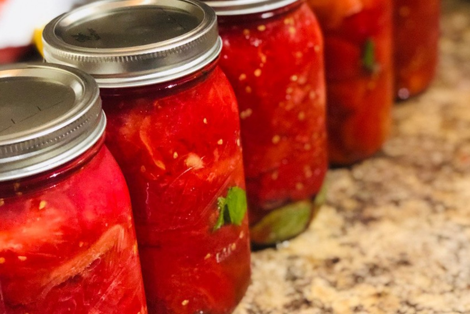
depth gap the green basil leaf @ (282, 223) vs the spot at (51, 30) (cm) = 10.2
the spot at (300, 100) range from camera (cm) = 55.2
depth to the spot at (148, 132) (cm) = 46.2
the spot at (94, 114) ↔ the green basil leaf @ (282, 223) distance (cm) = 19.0
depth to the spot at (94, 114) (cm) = 42.9
